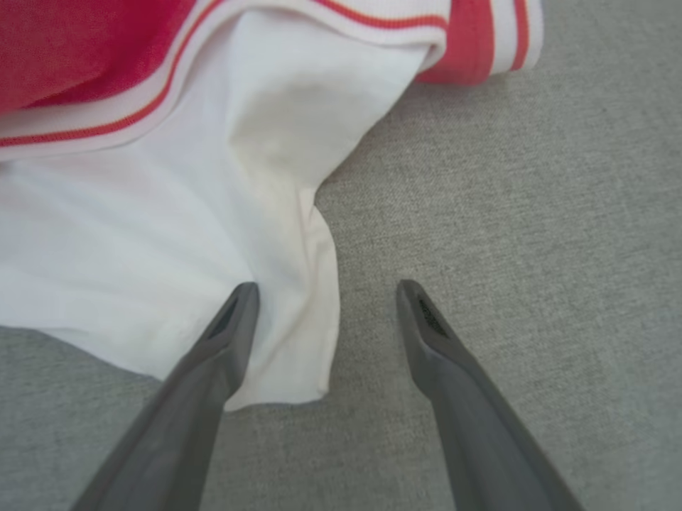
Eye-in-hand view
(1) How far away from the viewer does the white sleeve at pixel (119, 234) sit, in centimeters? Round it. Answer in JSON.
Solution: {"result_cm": 11}
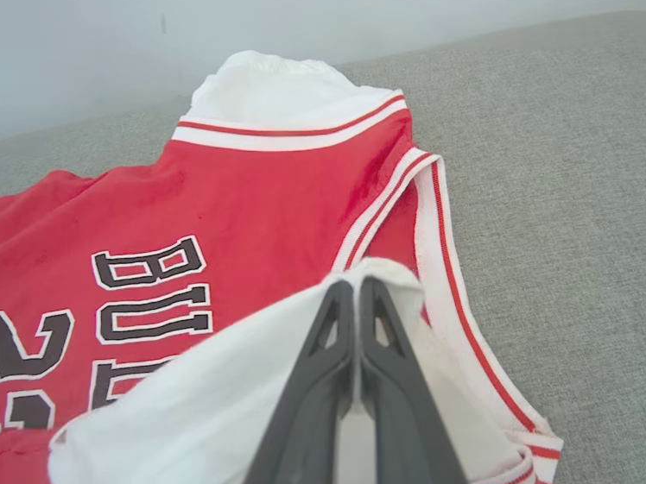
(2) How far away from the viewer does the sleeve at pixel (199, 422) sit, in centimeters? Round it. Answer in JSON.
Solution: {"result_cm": 13}
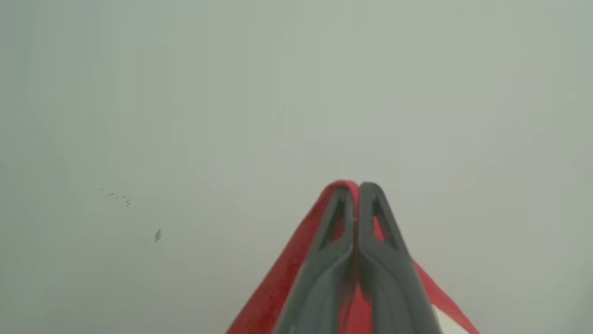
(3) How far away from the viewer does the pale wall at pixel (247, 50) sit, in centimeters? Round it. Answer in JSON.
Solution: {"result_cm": 26}
